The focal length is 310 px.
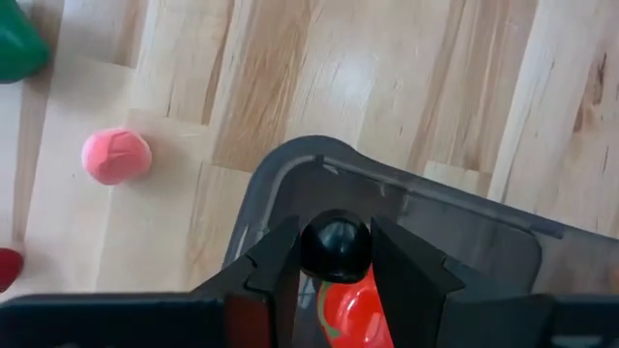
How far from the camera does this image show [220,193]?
187 millimetres

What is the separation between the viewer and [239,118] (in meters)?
0.184

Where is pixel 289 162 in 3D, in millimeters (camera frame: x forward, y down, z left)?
(188, -9, 13)

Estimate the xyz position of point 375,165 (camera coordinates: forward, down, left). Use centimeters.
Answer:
(19.1, -0.7, -3.9)

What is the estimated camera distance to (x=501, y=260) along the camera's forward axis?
0.660 feet

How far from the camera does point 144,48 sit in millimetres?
177

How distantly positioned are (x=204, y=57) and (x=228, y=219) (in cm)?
9.6

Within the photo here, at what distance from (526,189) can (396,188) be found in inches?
3.41

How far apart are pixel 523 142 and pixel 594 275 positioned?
103 mm

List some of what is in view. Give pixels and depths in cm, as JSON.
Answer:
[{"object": "red ball", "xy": [354, 309], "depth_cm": 15.3}, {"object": "dark berry", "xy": [337, 249], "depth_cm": 10.1}]

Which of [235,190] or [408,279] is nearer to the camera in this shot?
[408,279]

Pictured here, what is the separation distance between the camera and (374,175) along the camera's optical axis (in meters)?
0.192

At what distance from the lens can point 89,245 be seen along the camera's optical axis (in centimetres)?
18.4

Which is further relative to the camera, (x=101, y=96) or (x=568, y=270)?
(x=568, y=270)

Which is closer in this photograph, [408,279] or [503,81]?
[408,279]

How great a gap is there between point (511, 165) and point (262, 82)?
164 millimetres

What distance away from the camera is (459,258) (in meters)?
0.200

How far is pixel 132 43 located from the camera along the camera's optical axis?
17.7 cm
